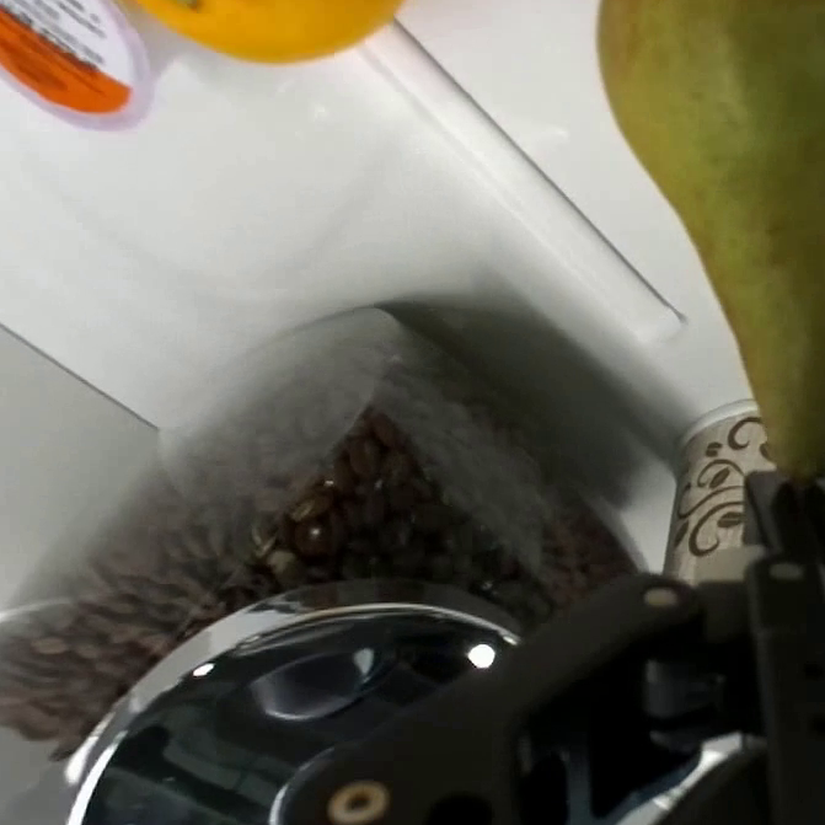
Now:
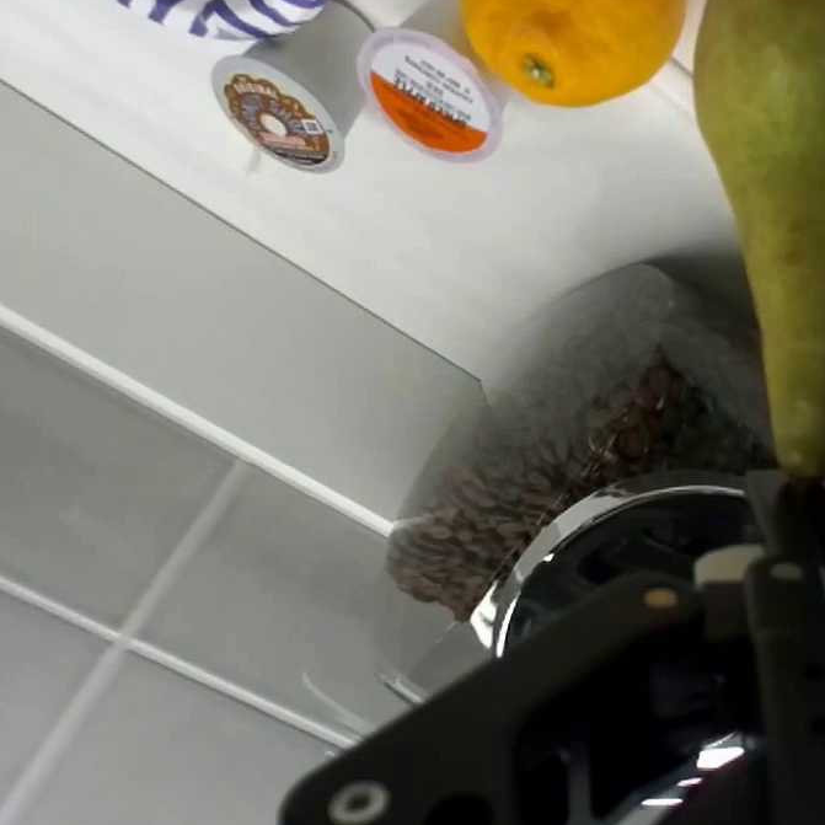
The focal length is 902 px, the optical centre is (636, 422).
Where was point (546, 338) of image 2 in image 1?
[235, 389]
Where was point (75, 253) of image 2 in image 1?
out of view
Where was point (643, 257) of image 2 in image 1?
[375, 298]
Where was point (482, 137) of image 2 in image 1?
[125, 93]
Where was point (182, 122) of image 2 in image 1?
out of view
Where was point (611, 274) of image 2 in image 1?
[333, 316]
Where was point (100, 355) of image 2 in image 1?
out of view
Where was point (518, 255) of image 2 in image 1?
[213, 280]
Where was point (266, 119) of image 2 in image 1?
out of view
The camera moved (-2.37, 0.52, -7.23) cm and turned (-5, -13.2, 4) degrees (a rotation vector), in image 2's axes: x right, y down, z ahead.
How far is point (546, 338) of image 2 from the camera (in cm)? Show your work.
In image 1: (235, 389)
Lens distortion: small
With the camera's turn undone = (235, 389) rotated by (5, 13.2, -4) degrees = (459, 334)
Parallax in x = 459 - 546 = -87 px
Pixels from centre = 459 - 636 = -177 px
Depth = (focal length * move right - pixels from centre * move ahead) / parallax = (902 * (-2.37) - (-177) * (-7.23)) / (-87) = (-2137.74 - 1279.71) / (-87) = -3417.45 / (-87) = 39.3 cm
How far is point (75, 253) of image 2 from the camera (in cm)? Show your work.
In image 1: out of view, so can't triangulate
Estimated depth ≈ 44.0 cm
